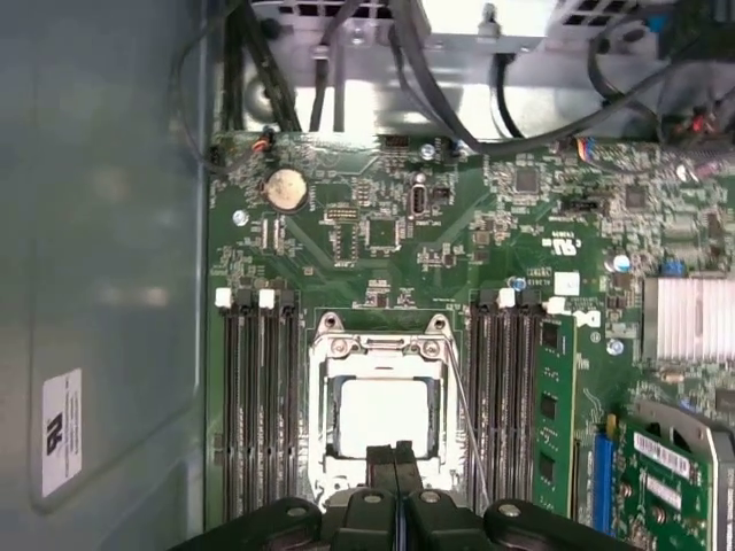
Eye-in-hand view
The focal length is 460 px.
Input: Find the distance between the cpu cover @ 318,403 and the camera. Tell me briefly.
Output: The cpu cover @ 318,403 sits about 23.0 cm away.
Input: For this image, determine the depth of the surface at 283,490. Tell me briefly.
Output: The depth is 23.0 cm.
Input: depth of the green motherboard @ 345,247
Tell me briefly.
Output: The camera is 23.2 cm from the green motherboard @ 345,247.
